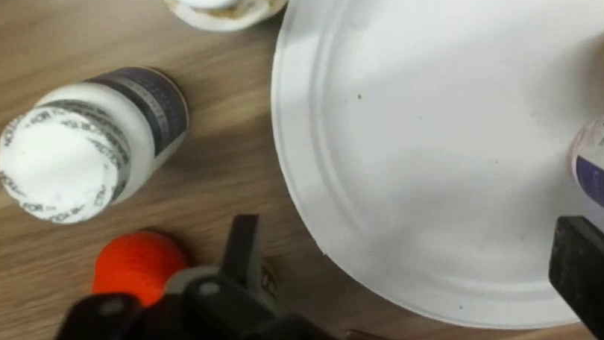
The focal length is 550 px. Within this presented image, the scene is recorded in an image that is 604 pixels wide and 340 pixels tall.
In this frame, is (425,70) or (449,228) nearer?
(425,70)

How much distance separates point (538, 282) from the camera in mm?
259

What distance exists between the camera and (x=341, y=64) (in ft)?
0.78

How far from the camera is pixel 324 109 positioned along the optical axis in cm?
23.9

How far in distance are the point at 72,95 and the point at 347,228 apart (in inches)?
5.01

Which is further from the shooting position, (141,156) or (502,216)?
(502,216)

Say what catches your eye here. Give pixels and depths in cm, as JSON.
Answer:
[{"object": "plate", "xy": [460, 82], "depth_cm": 24.4}]

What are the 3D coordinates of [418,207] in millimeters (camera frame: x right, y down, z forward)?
(56, 18, 261)

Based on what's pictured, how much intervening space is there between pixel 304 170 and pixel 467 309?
0.10 meters

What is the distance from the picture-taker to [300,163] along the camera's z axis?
23.8 centimetres

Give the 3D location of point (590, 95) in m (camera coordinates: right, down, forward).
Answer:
(0.129, -0.033, 0.243)

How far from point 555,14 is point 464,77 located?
45mm

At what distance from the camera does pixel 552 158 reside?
0.25 metres

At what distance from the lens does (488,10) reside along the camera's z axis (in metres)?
0.23

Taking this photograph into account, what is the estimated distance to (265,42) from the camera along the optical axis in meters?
0.24

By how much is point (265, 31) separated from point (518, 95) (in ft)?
0.38

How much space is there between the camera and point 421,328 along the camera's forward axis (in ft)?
0.93
